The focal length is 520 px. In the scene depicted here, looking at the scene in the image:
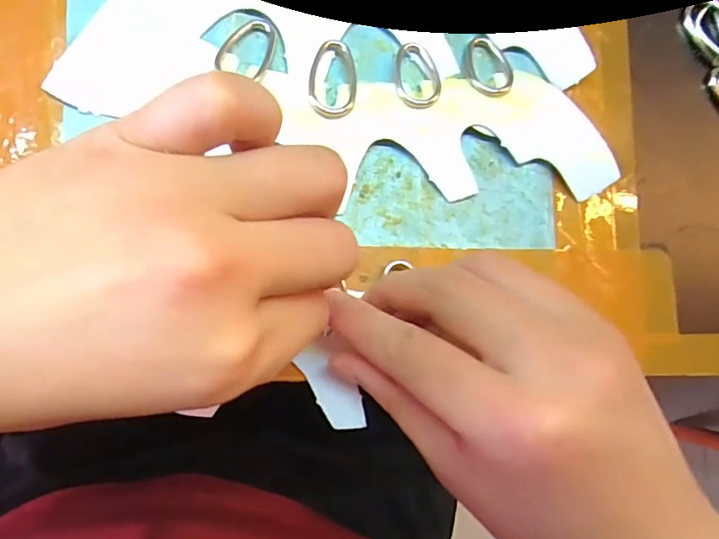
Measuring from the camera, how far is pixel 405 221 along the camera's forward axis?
8.57 inches

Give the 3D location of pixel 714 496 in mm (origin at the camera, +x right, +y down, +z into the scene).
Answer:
(676, 435, 1046)

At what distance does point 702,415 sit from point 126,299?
4.276ft

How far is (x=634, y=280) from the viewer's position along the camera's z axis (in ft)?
0.780

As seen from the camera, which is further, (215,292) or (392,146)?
(392,146)

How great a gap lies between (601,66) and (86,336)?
0.243 m

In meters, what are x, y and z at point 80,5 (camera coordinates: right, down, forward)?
(-0.110, -0.104, 0.196)

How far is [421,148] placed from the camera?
8.61 inches

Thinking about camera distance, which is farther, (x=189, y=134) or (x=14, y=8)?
(x=14, y=8)

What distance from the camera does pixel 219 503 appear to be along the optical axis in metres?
0.334

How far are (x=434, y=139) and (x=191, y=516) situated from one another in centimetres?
26.8

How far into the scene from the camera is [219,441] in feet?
1.227

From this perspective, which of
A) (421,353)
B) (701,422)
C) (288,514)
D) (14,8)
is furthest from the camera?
(701,422)

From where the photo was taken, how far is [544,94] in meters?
0.230

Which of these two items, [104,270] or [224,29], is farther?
[224,29]

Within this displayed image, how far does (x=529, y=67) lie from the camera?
0.782 ft

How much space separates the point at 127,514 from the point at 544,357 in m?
0.278

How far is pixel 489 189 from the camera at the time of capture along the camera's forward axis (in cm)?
22.8

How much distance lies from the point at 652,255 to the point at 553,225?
1.89 inches

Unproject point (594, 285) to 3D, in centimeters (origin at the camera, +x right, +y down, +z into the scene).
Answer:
(10.2, 0.7, 23.5)

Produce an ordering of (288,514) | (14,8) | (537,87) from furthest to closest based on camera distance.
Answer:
1. (288,514)
2. (537,87)
3. (14,8)

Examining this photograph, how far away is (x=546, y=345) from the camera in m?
0.145

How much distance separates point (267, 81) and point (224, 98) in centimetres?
10.6
